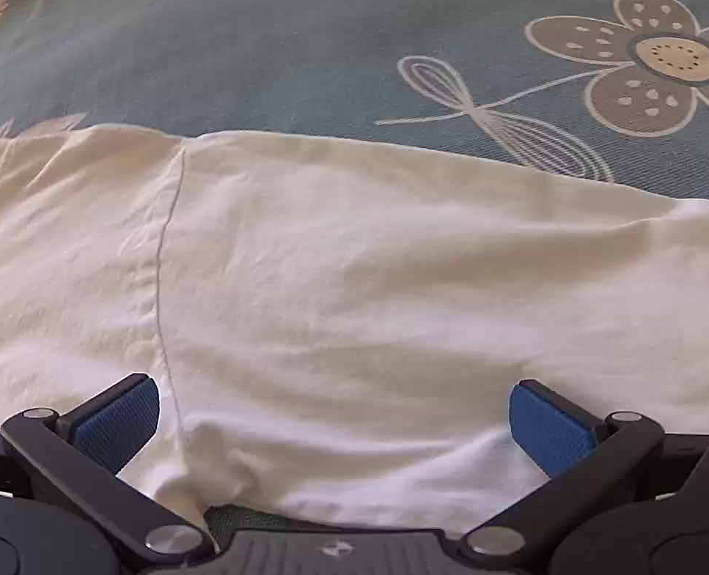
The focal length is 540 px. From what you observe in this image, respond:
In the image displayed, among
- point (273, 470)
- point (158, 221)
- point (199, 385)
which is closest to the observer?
point (273, 470)

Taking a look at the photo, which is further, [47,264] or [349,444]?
[47,264]

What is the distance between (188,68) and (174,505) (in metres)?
0.25

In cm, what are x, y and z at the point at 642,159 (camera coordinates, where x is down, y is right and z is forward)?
(-5.3, 12.3, 20.4)

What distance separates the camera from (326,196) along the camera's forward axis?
210 millimetres

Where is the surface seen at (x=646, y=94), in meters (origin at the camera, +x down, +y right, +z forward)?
(-0.092, 0.143, 0.227)

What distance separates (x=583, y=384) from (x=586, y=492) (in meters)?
0.09

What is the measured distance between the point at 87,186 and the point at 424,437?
20.0cm

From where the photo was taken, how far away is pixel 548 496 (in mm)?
68

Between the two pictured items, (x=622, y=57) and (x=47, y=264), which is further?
(x=622, y=57)

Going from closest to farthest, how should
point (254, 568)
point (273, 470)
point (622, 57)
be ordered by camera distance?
point (254, 568) < point (273, 470) < point (622, 57)

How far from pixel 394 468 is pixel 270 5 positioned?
0.30m

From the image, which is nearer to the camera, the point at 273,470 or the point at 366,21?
the point at 273,470

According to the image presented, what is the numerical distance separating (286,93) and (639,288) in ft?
0.64

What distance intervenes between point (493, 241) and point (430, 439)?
0.07 meters

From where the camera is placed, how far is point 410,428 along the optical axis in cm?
15.3

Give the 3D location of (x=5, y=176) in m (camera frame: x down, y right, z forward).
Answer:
(-0.061, -0.199, 0.260)

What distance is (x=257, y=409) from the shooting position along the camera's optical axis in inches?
6.42

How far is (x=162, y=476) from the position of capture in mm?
149

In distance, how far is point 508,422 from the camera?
0.15 meters

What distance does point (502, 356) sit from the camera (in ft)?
0.54

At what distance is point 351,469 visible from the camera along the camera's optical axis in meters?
0.15

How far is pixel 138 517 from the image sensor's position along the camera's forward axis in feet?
0.20
